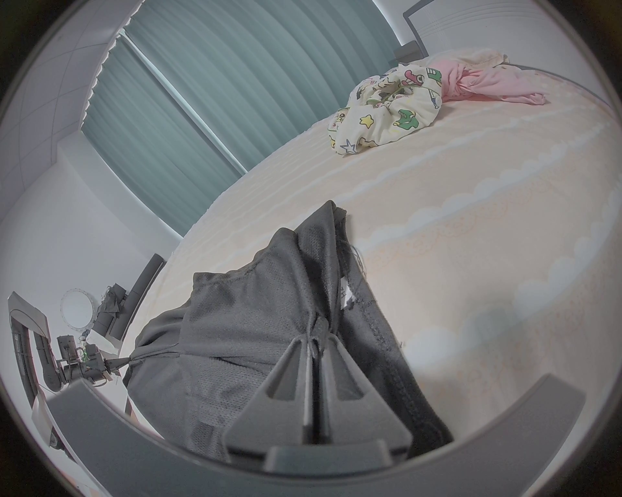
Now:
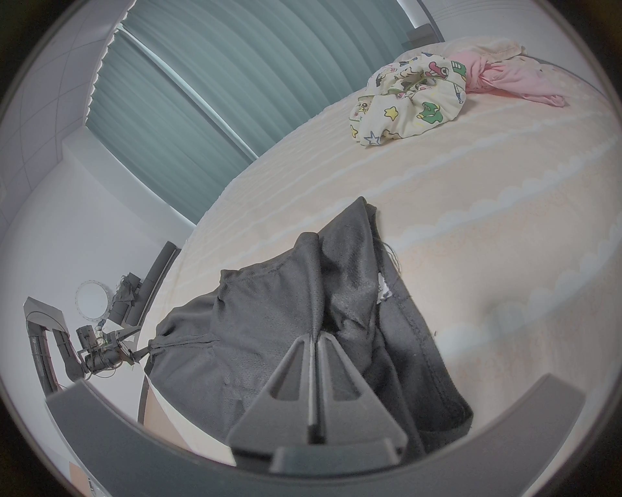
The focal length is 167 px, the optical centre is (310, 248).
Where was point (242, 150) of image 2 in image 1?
[232, 164]
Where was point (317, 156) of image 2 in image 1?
[299, 167]
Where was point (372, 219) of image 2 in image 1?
[340, 223]
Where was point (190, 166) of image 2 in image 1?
[180, 178]
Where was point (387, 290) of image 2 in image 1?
[350, 295]
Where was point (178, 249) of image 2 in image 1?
[164, 262]
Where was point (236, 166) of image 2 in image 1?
[226, 180]
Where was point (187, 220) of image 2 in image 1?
[174, 232]
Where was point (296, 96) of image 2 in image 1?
[286, 112]
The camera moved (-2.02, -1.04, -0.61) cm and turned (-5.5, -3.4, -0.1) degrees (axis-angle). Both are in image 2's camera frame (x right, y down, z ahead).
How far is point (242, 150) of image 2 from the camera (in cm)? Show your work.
Match in image 1: (232, 164)
Lens distortion: too large to triangulate
Depth ≈ 141.8 cm
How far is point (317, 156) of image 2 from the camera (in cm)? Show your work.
Match in image 1: (299, 167)
Lens distortion: too large to triangulate
Depth ≈ 34.3 cm
